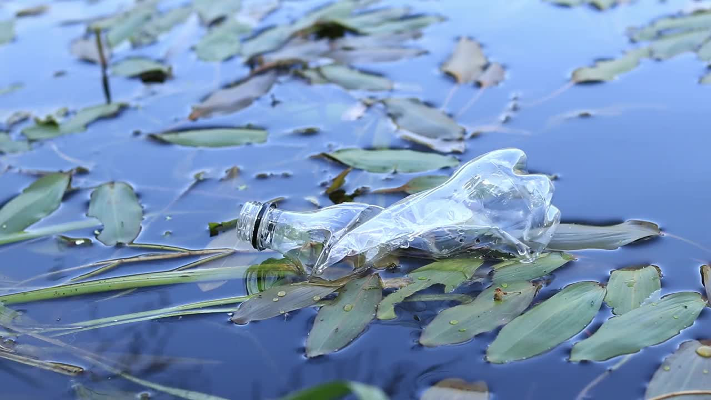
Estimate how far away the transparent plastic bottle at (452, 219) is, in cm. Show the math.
Opposite edges: (324, 248), (555, 231)
Actual span ≈ 16.6 cm
Apparent span = √((555 - 324)² + (248 - 231)²) = 232 px
Focal length ≈ 1580 px
Depth = focal length × actual span / apparent span = 1580 × 16.6 / 232 = 113.1 cm
